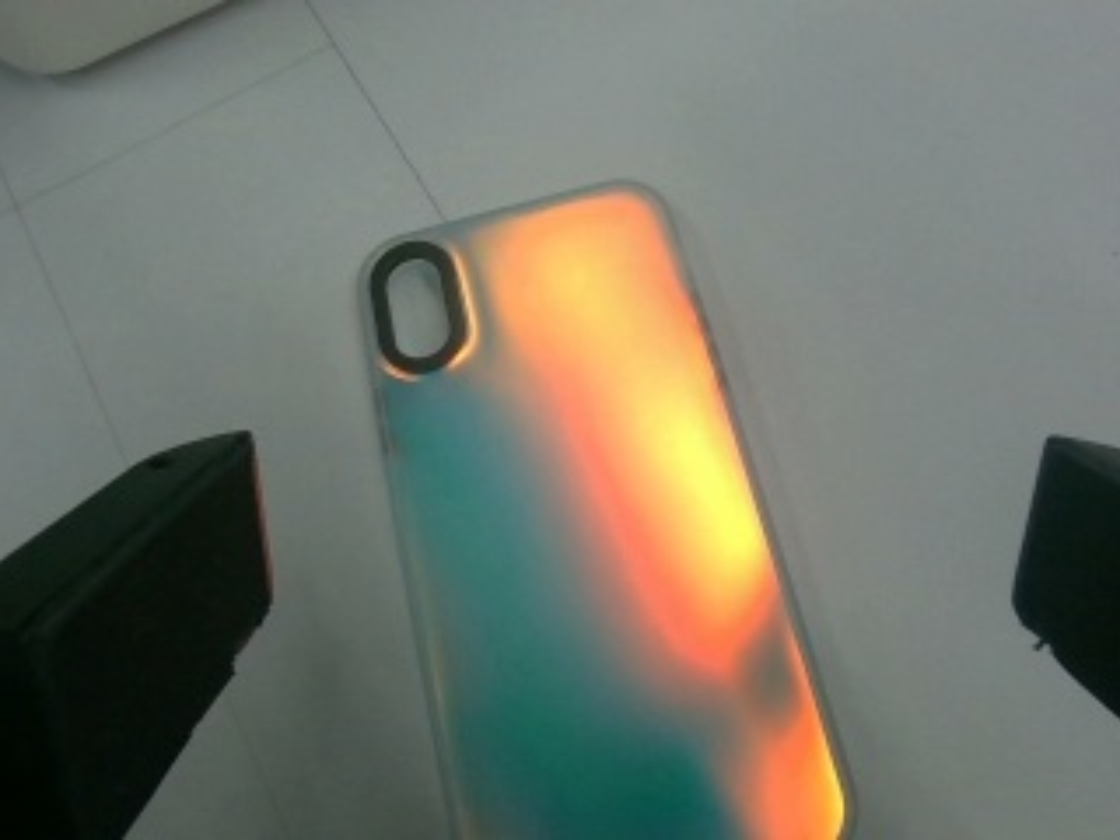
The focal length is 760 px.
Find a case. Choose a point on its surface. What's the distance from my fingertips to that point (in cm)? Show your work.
Where the fingertips would meet: pixel (629, 463), depth: about 11.2 cm
Case: pixel (600, 509), depth: about 16.3 cm
Ahead = object depth - fingertip depth = 16.3 - 11.2 = 5.1 cm
Right of the fingertips: about -0.2 cm
Down from the fingertips: about 1.3 cm
Total distance = sqrt(ahead^2 + right^2 + down^2) = sqrt(5.1^2 + (-0.2)^2 + 1.3^2) = 5.3 cm
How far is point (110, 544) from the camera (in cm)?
6.5
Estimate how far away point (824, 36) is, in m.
0.198
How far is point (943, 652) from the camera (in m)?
0.153
